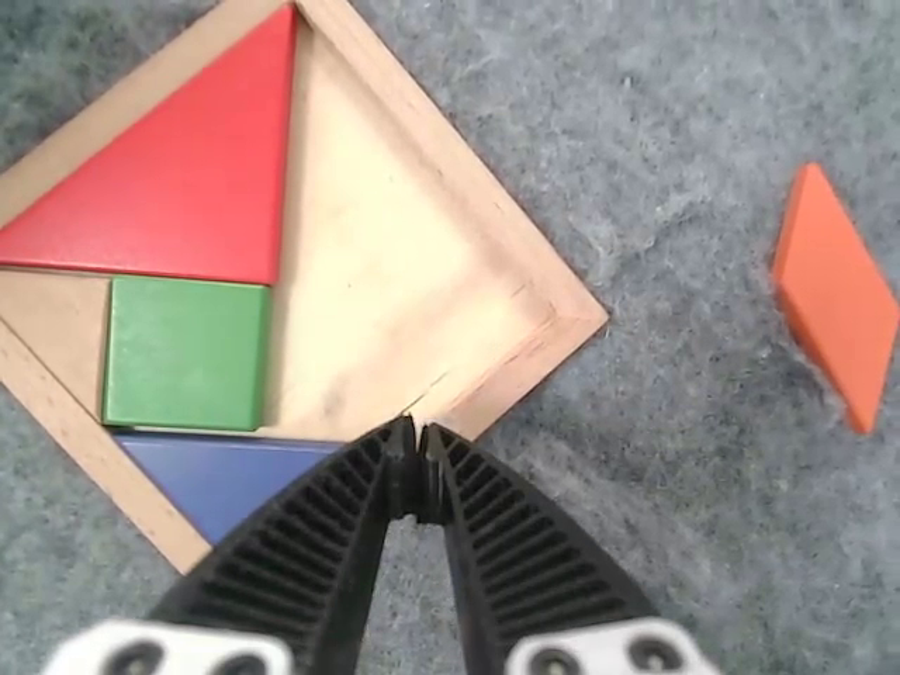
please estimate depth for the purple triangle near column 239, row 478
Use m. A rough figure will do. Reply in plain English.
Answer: The purple triangle near column 239, row 478 appears at a camera distance of 0.16 meters.
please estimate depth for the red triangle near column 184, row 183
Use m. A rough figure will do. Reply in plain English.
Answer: The red triangle near column 184, row 183 appears at a camera distance of 0.16 meters.
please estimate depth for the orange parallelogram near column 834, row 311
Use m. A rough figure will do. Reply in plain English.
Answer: The orange parallelogram near column 834, row 311 appears at a camera distance of 0.18 meters.
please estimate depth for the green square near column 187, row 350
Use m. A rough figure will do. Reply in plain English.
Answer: The green square near column 187, row 350 appears at a camera distance of 0.16 meters.
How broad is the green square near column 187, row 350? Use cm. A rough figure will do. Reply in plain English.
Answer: The width of the green square near column 187, row 350 is 4 centimeters.
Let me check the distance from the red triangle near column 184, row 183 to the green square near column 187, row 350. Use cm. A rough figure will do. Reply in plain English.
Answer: From the red triangle near column 184, row 183 to the green square near column 187, row 350 it is 4 centimeters.
